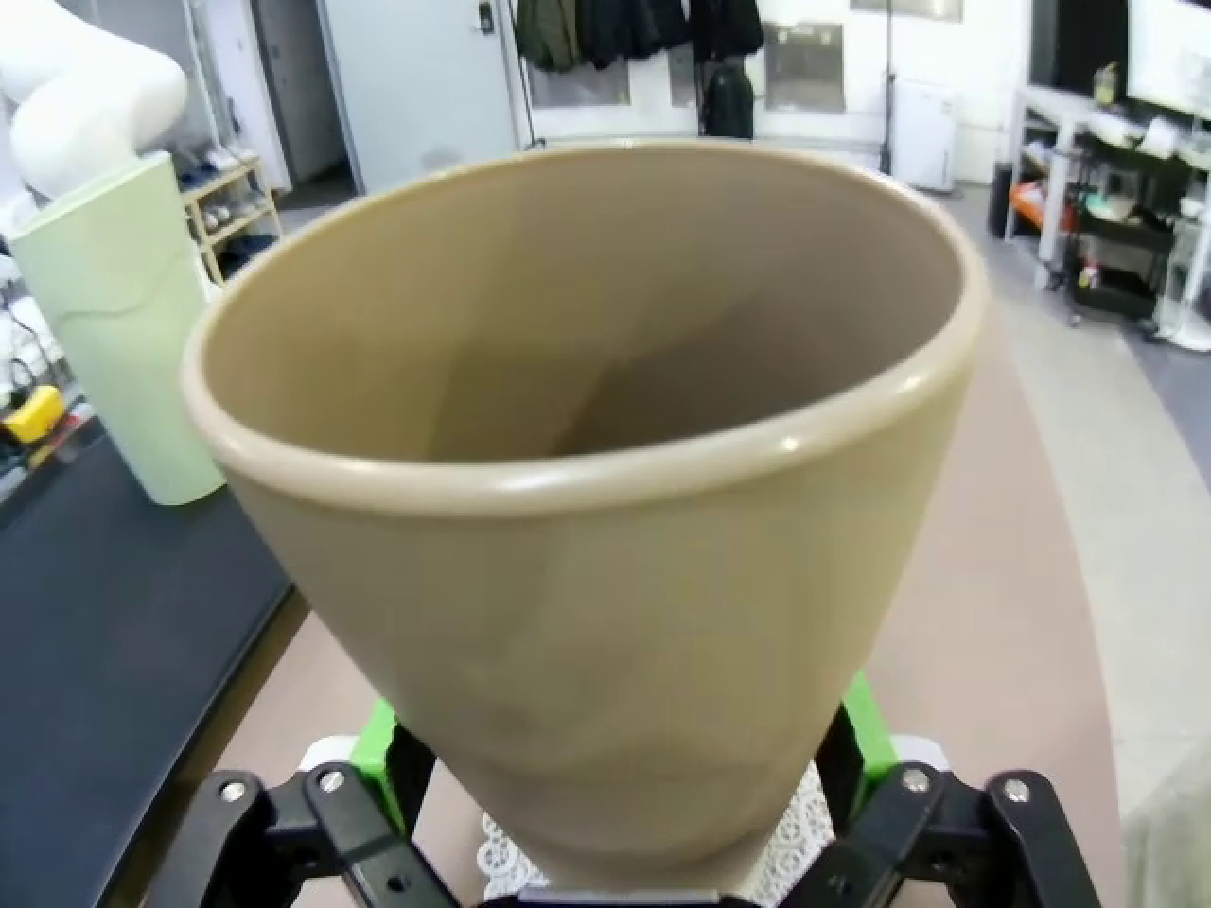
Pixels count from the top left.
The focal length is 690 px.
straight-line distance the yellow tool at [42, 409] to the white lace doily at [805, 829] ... 84.1 centimetres
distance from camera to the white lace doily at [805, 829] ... 16.1 centimetres
